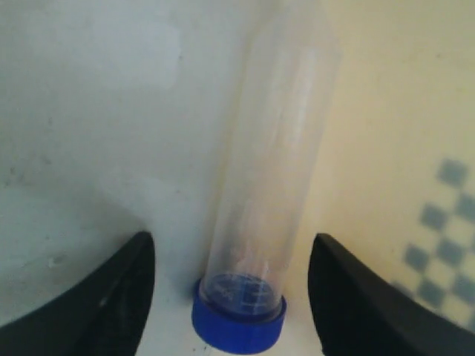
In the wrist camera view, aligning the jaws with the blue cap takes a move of 0.001 m to the left and 0.026 m down.
